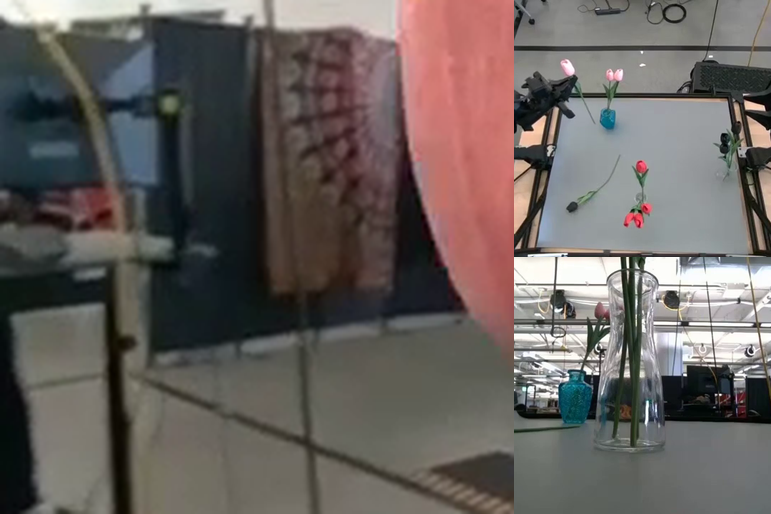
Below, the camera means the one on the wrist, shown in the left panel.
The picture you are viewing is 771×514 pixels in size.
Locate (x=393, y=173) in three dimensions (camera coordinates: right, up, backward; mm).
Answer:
(770, 476, -6097)

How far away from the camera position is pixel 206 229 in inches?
221.89

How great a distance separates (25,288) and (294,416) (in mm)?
2301

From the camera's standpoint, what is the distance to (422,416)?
4555 mm

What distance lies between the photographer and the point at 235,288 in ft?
18.850

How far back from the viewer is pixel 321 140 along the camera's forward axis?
19.235 feet

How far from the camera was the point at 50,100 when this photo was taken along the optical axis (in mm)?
2681

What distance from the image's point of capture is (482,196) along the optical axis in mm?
81

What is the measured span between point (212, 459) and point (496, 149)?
416.3 centimetres

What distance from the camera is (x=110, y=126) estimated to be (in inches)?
108.11

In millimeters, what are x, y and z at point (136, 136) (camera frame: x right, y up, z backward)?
(-267, 284, -2773)

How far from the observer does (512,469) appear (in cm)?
387.5

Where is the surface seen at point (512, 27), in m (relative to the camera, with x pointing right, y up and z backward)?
(0.019, 0.017, -0.080)

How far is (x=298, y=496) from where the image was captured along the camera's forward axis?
377.5cm

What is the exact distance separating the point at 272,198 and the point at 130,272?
10.131 ft
